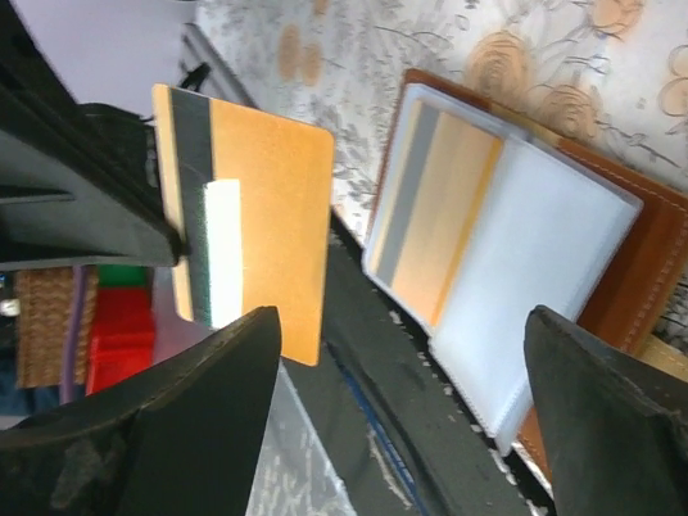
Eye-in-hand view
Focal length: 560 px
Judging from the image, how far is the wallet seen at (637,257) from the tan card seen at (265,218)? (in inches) 4.3 inches.
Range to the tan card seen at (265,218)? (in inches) 6.4 inches.
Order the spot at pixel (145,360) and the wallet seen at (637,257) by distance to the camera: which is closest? The wallet seen at (637,257).
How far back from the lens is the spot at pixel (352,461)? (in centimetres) 32.2 centimetres.
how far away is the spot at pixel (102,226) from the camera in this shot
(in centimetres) 18.2 centimetres.
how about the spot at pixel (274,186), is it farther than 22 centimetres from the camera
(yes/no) No.
